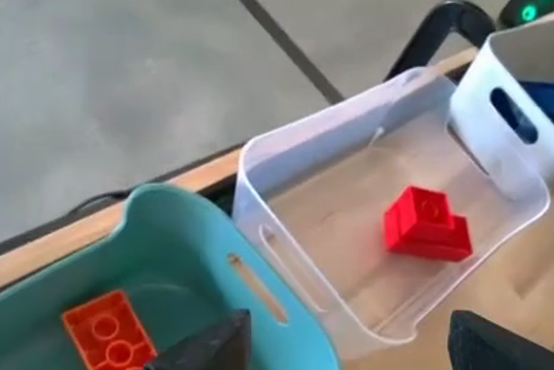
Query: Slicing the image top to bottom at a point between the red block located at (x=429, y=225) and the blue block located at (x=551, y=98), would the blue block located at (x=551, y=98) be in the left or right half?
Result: right
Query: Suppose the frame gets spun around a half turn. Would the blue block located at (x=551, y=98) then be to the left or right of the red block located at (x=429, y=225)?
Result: left
